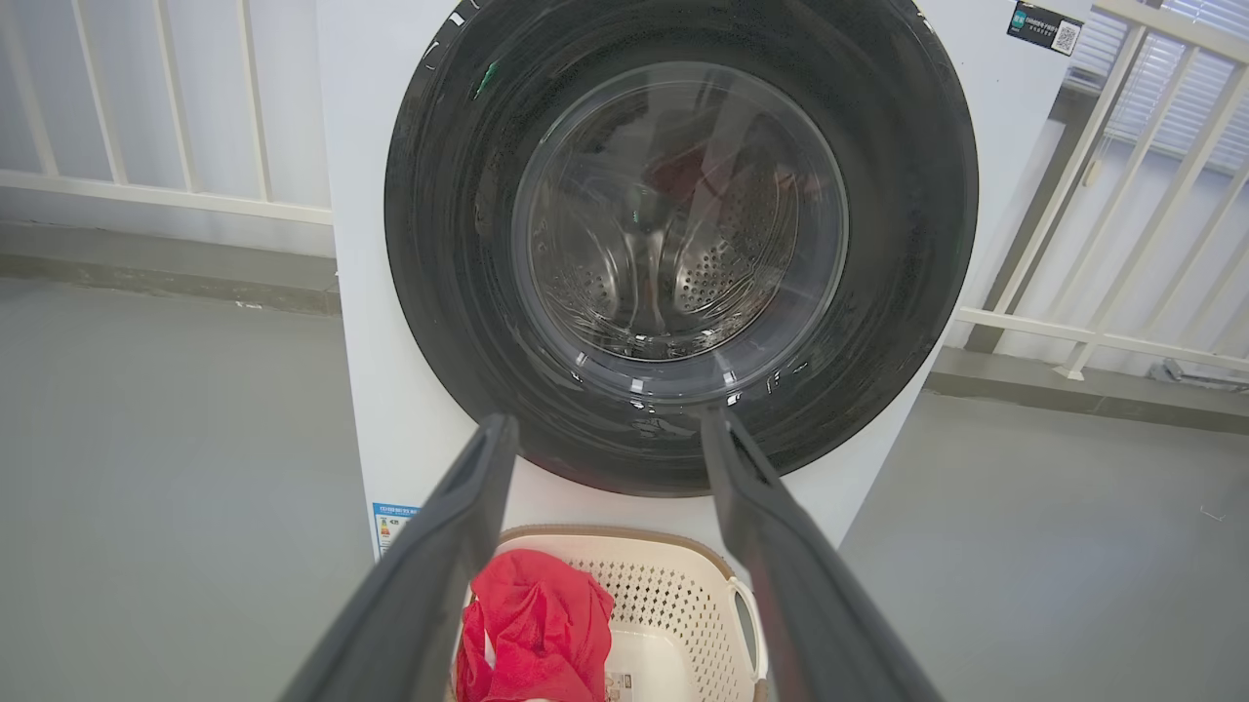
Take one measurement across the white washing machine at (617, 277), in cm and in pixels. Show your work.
Actual size ≈ 50.6 cm
Endpoints: (340, 277), (964, 277)
Apparent size = 964 − 340 = 624 px
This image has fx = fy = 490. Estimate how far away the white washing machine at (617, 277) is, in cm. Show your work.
Distance = focal length × actual size / apparent size = 490 × 50.6 / 624 = 39.7 cm
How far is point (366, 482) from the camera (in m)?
0.50
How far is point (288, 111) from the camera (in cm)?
100.4
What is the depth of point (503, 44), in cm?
31.1
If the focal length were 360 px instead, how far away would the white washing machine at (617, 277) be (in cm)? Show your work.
Distance = focal length × actual size / apparent size = 360 × 50.6 / 624 = 29.2 cm
